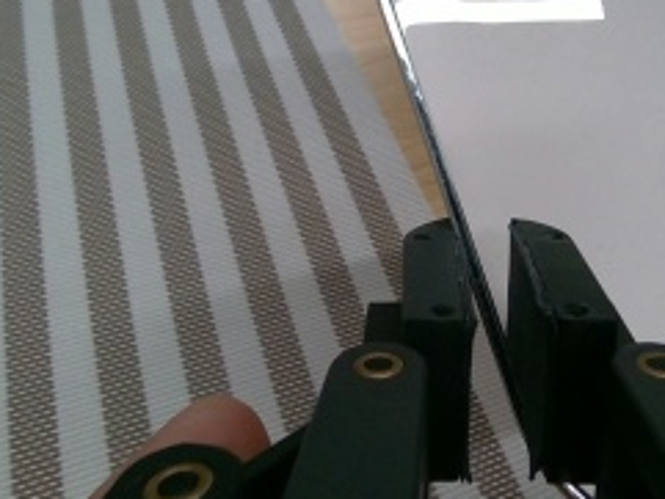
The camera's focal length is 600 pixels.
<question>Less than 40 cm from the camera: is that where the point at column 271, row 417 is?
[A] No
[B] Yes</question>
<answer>B</answer>
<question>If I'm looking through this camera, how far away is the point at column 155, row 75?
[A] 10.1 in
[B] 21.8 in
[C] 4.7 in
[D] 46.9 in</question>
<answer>A</answer>
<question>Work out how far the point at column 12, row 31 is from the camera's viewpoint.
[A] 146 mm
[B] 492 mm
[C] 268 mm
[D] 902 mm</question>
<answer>C</answer>
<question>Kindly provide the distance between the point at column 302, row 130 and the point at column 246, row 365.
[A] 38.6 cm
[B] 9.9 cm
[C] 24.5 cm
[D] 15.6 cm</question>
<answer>B</answer>
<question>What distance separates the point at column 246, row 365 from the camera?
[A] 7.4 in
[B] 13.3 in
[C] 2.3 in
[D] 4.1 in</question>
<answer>A</answer>
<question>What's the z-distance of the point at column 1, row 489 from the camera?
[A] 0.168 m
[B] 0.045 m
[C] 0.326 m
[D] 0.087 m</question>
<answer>A</answer>
